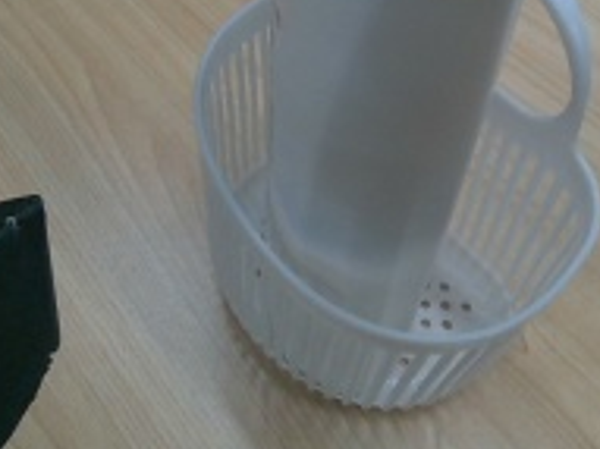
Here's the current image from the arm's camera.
Pixel (422, 368) sits 20.9cm from the camera.
Pixel (54, 237) sits 28.8cm from the camera.
Pixel (221, 362) and pixel (114, 284) sit about 5.5cm from each other.
In this photo, of pixel (221, 362) and pixel (17, 315), the more distant one is pixel (221, 362).
The range from the camera to pixel (554, 196) is 20.7cm.
Pixel (17, 315) and pixel (554, 196) are 17.0cm apart.
The photo places pixel (114, 284) at a depth of 27.6cm.
Between pixel (54, 237) and pixel (422, 368), the distance is 16.5cm.
